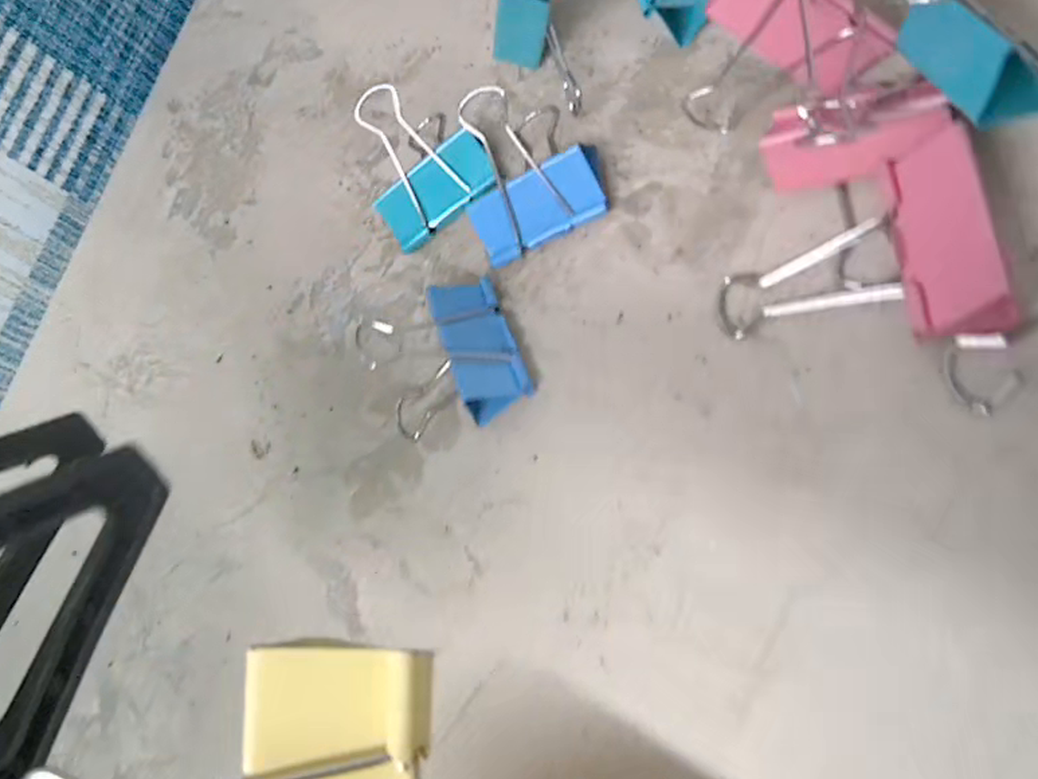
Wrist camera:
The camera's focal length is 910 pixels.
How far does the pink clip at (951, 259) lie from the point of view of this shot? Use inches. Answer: 9.5 in.
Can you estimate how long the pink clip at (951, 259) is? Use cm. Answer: 5.2 cm.
